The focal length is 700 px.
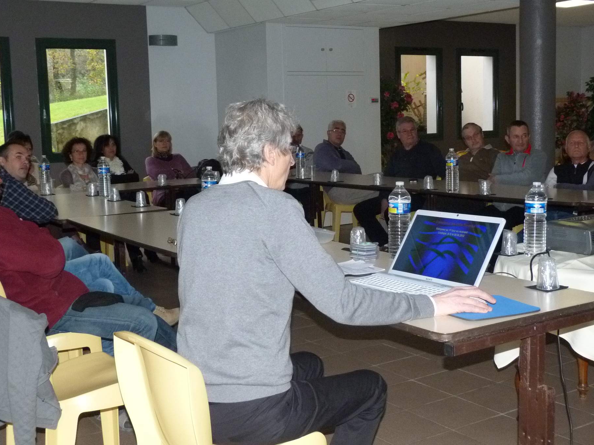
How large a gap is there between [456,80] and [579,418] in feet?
30.1

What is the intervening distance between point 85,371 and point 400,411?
1375mm

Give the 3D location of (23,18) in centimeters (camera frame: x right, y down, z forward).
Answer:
(-307, -230, 782)

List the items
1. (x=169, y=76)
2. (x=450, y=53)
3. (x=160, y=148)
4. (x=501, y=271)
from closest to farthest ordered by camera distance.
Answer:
(x=501, y=271) → (x=160, y=148) → (x=169, y=76) → (x=450, y=53)

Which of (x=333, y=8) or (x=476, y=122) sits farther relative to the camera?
(x=476, y=122)

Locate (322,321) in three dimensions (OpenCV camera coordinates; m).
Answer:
(0.17, 0.65, 4.59)

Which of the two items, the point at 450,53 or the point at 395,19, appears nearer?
the point at 395,19

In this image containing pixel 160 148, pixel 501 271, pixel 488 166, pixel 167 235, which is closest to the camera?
pixel 501 271

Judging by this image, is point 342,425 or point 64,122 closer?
point 342,425

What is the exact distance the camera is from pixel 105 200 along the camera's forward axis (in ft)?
17.4

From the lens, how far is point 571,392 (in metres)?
3.15

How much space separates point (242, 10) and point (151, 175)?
233cm

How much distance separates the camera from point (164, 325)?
9.50 ft

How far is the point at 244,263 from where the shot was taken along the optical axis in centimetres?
168

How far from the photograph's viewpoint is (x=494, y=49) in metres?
11.7

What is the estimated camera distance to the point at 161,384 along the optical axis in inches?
60.8

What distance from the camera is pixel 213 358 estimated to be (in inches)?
66.9

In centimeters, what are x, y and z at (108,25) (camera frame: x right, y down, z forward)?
(-226, -237, 833)

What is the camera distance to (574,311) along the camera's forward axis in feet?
6.42

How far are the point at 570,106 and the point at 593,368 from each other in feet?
29.9

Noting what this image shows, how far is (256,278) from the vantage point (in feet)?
5.54

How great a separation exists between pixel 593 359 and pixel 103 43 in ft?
23.8

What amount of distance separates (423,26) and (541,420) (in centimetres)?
974
